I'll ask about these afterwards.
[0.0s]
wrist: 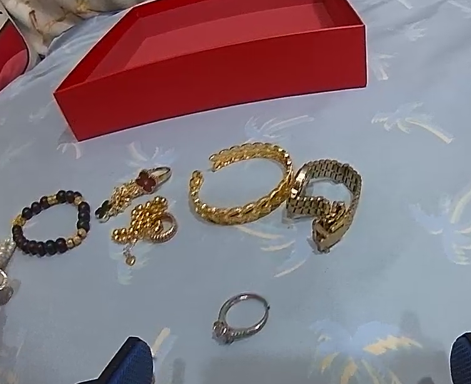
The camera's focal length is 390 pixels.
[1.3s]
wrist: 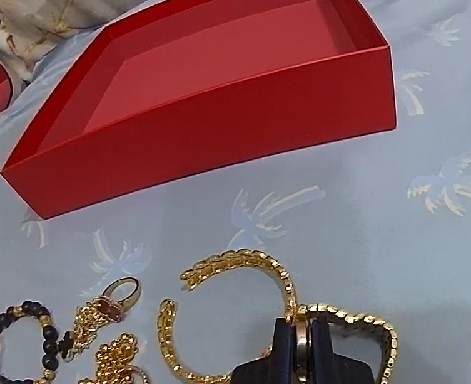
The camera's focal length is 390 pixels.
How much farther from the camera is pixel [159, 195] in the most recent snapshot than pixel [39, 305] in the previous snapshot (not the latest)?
35 mm.

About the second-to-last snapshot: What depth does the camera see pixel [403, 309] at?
135 mm.

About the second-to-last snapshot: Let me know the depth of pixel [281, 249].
175 mm.

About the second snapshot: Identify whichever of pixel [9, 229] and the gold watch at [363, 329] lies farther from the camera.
Pixel [9, 229].

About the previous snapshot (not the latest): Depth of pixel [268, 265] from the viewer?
170 mm.

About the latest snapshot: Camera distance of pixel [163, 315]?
156 mm.

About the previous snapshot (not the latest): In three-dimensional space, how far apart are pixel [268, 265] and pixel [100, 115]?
201 mm.

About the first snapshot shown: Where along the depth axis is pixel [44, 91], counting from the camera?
458 mm.

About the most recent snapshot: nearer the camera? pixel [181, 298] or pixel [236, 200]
Pixel [181, 298].

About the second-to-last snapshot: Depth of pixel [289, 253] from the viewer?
172 mm.

